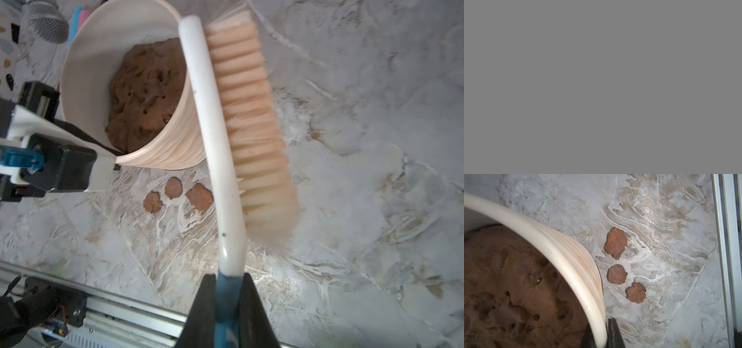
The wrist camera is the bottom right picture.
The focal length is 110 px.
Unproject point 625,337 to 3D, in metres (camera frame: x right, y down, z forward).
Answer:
(0.052, 0.163, 0.257)

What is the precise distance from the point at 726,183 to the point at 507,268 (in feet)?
1.283

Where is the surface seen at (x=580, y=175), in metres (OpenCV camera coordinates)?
(-0.042, -0.152, 0.212)

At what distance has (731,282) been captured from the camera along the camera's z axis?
251mm

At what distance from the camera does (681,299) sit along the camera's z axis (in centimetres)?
25.1

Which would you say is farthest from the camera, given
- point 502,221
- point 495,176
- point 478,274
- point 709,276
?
point 709,276

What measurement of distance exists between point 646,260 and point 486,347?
26.5 centimetres

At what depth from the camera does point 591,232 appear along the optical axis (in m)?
0.226

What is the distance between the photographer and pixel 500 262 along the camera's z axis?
0.115 m

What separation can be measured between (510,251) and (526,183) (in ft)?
0.548

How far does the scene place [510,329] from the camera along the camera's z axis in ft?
0.411

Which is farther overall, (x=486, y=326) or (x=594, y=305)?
(x=486, y=326)

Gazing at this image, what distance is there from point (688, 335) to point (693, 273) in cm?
13.9

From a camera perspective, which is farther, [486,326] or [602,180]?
[602,180]

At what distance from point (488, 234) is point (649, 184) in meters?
0.258

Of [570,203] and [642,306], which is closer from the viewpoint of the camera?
[570,203]

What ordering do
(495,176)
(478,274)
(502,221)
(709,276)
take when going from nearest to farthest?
1. (502,221)
2. (478,274)
3. (495,176)
4. (709,276)

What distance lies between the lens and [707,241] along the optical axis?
23.7 centimetres

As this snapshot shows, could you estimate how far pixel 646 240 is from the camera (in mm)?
232

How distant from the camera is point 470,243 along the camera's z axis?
0.358 feet

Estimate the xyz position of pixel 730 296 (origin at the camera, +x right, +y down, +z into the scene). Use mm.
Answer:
(291, 76, 255)

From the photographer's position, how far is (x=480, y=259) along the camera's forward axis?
0.367ft

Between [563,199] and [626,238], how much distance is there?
0.465ft
